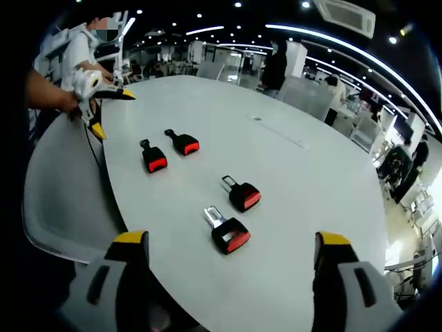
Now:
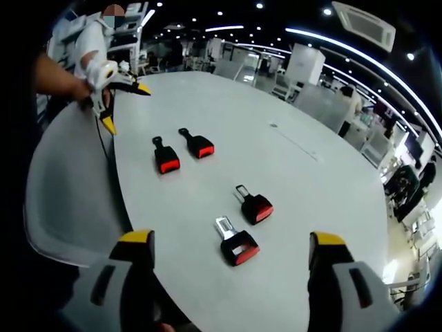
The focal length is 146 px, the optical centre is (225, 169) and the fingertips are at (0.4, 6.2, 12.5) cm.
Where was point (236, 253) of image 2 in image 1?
[226, 239]
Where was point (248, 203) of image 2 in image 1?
[235, 192]
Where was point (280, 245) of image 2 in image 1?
[272, 231]
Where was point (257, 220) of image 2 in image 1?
[246, 207]
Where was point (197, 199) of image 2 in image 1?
[186, 193]
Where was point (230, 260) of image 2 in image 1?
[221, 248]
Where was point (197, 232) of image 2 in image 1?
[187, 223]
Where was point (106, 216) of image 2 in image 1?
[100, 214]
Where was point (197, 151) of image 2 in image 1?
[183, 148]
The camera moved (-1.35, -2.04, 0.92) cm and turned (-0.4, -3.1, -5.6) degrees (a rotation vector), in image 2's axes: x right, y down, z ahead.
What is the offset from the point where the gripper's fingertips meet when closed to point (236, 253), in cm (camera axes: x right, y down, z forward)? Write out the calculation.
In image 1: (226, 239)
Lens distortion: too large to triangulate
Depth by eye ≈ 18.8 cm
Right of the camera ≈ 1.5 cm
Down from the camera ≈ 12.3 cm
Offset = (right, down, depth) − fingertips = (1.5, 12.3, 18.8) − (0.4, 6.2, 12.5) = (1.1, 6.1, 6.3) cm
Would closing now pinch that exact spot? no
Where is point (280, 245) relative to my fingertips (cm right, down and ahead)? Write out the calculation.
In image 1: (272, 231)
Lens distortion: too large to triangulate
Depth by eye ≈ 23.0 cm
Right of the camera ≈ 10.1 cm
Down from the camera ≈ 14.1 cm
Offset = (right, down, depth) − fingertips = (10.1, 14.1, 23.0) − (0.4, 6.2, 12.5) = (9.7, 7.9, 10.5) cm
Would closing now pinch that exact spot? no
